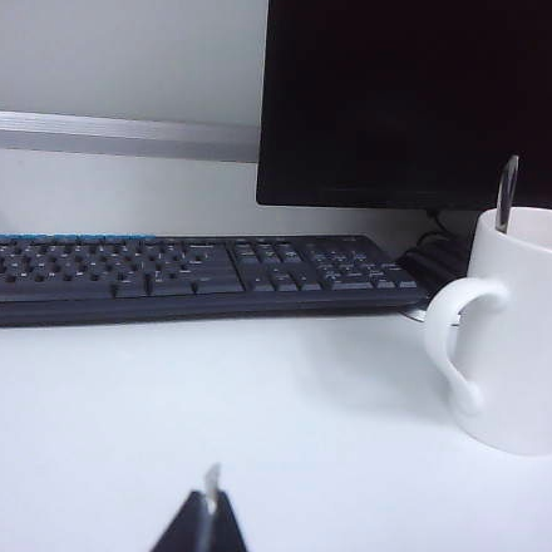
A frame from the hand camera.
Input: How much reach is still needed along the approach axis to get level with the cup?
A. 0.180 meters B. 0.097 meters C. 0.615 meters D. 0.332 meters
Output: A.
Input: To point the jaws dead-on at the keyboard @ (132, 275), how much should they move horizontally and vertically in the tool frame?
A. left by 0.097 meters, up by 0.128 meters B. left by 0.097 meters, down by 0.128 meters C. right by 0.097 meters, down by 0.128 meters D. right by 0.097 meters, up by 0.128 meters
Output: B.
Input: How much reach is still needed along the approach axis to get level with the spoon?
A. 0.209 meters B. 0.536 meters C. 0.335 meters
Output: A.
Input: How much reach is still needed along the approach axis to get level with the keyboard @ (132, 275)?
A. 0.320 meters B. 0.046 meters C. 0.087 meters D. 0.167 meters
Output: A.
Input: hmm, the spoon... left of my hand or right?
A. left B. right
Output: B.
